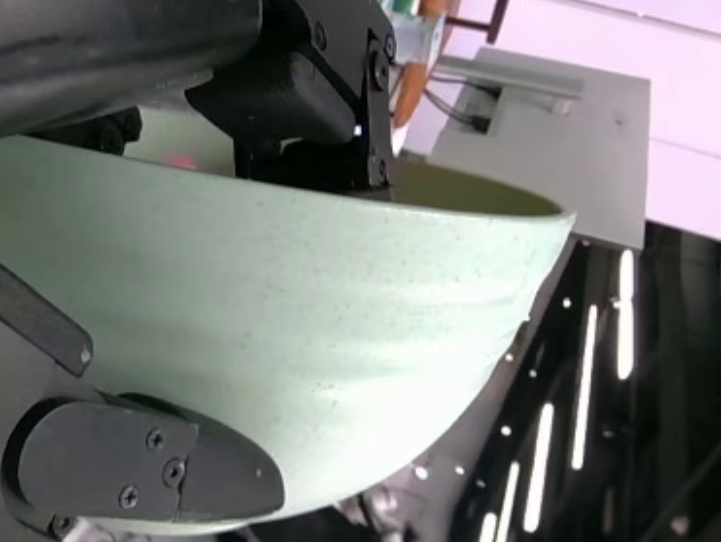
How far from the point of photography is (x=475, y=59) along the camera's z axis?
140.2 centimetres

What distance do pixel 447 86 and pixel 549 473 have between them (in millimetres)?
4889

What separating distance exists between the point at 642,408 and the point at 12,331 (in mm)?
6040

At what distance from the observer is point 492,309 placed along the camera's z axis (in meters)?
0.12

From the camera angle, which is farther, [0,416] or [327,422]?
[327,422]

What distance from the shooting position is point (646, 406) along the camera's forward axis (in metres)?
5.65

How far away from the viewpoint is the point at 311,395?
0.388ft

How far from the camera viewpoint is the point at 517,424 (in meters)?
5.89

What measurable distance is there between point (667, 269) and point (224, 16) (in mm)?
5717

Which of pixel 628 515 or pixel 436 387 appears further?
pixel 628 515

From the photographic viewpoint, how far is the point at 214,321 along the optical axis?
108 mm

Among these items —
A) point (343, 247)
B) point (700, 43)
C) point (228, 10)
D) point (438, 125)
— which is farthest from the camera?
point (700, 43)

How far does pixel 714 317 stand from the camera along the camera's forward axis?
5.12 metres

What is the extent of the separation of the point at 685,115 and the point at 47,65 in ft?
7.35

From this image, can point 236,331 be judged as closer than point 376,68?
Yes

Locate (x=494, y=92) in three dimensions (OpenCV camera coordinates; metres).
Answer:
(0.238, -0.321, 1.400)

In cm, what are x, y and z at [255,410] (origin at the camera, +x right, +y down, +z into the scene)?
(-1.6, 2.1, 11.7)

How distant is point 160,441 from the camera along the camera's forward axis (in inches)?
3.88

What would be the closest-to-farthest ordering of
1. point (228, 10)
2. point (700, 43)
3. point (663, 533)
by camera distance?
point (228, 10) < point (700, 43) < point (663, 533)

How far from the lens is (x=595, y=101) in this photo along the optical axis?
4.486ft

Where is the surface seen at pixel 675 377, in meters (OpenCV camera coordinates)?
(1.970, 0.672, 5.039)

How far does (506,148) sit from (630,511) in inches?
186.28

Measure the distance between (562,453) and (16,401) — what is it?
6.09 metres
